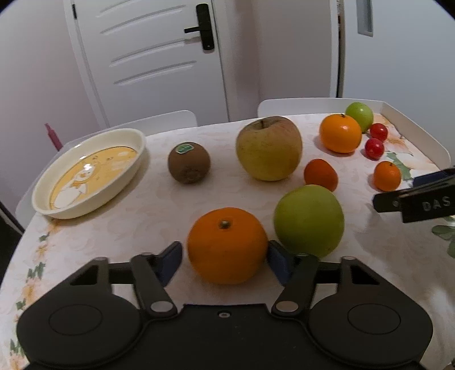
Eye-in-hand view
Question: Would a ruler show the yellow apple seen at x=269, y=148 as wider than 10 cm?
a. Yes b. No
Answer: b

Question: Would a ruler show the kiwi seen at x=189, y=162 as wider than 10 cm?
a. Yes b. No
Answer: b

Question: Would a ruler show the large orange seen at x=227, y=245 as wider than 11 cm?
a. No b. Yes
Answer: a

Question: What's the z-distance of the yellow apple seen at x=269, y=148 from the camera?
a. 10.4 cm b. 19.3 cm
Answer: b

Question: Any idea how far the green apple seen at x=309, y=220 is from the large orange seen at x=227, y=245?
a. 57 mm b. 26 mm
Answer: a

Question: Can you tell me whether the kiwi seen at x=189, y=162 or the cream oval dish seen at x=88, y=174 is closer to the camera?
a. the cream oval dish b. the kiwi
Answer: b

